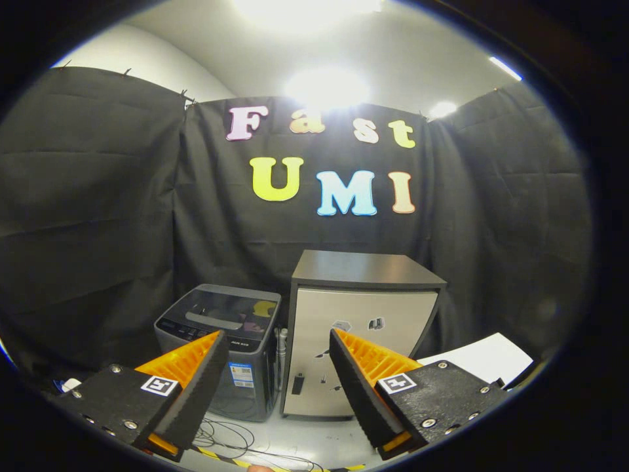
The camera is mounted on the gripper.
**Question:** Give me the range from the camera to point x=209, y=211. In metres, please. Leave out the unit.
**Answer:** 1.116

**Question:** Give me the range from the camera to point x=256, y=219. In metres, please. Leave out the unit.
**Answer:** 1.214

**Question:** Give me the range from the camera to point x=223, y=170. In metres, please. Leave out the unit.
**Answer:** 1.126

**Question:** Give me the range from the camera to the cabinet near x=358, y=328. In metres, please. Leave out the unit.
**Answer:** 0.492

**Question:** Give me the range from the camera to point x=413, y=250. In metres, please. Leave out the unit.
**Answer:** 1.302

